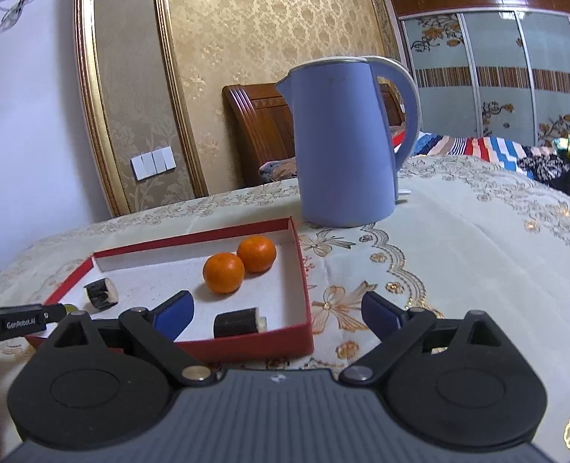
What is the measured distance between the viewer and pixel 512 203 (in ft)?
1.09

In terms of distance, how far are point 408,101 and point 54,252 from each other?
83.3 cm

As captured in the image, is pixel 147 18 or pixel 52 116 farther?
pixel 147 18

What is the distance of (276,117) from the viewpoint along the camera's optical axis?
4.327 ft

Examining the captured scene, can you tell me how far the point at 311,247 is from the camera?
0.34 metres

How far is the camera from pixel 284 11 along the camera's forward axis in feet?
4.40

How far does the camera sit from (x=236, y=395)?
0.05 metres

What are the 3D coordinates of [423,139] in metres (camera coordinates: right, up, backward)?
(0.968, 0.629, -1.671)

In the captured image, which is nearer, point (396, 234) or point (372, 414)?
point (372, 414)

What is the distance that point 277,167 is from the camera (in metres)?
1.18

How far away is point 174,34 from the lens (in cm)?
93.8

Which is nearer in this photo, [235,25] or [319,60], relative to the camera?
[319,60]

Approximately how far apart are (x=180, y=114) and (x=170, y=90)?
12.0cm

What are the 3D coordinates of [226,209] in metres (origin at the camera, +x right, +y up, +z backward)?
(-0.117, 0.043, -0.543)

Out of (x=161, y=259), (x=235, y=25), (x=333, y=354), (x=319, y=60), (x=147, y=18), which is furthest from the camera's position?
(x=235, y=25)

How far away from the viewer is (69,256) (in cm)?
47.1

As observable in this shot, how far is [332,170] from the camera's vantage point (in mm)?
363

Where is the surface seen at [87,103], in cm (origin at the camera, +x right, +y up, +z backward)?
(-71.1, 46.2, -73.1)

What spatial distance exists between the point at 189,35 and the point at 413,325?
4.589 feet

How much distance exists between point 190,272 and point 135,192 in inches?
31.19

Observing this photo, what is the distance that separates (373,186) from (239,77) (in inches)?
46.31

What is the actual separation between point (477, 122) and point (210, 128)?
3.15 m

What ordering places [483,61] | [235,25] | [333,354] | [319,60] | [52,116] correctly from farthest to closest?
[483,61]
[235,25]
[52,116]
[319,60]
[333,354]
